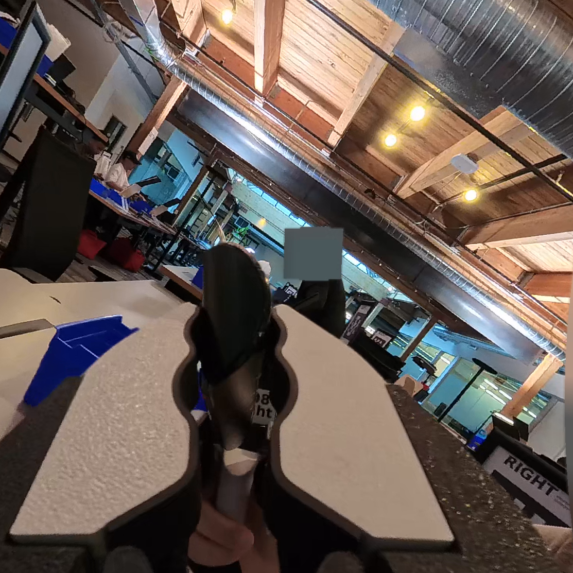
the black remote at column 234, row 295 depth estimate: 5 inches
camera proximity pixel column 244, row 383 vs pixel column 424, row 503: Pixel column 424, row 503
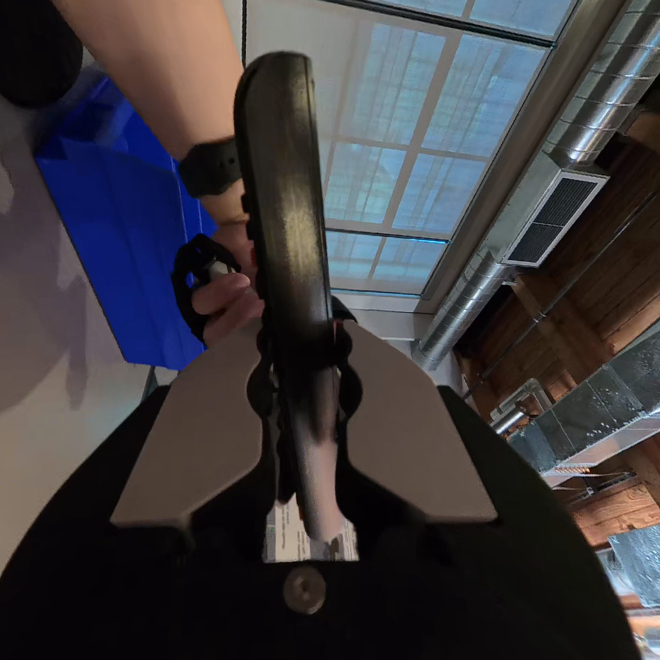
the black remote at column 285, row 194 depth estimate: 4 inches
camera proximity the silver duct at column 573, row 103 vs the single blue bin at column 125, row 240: The single blue bin
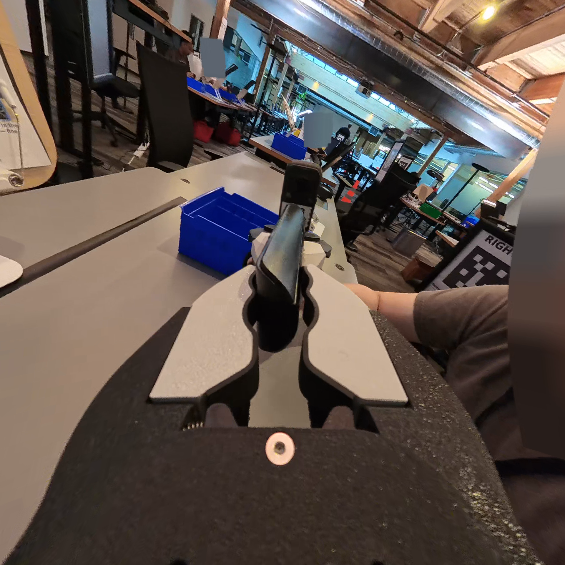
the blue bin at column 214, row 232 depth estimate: 17 inches
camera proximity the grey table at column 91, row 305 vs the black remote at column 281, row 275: The black remote
